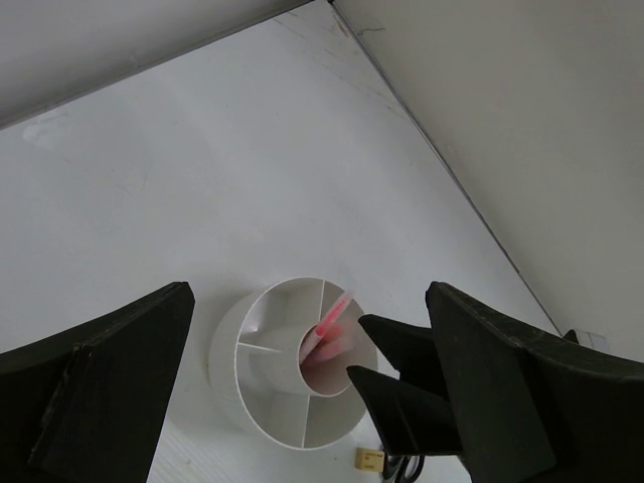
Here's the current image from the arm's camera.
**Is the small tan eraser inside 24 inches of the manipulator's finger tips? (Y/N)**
Y

